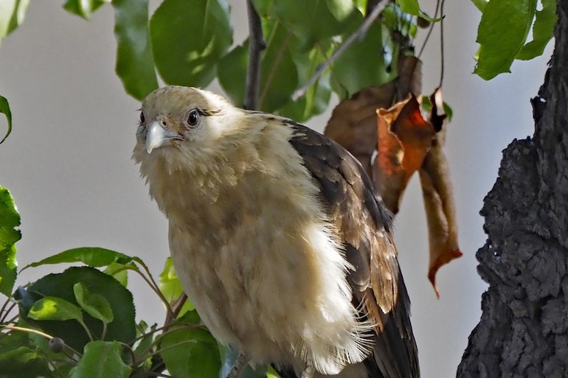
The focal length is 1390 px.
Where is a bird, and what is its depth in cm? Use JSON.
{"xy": [287, 263], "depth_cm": 108.7}
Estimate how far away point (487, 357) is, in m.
0.785
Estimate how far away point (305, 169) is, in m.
1.115
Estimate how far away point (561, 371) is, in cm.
76.1
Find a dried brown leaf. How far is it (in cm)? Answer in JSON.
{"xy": [438, 197], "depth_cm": 112.4}
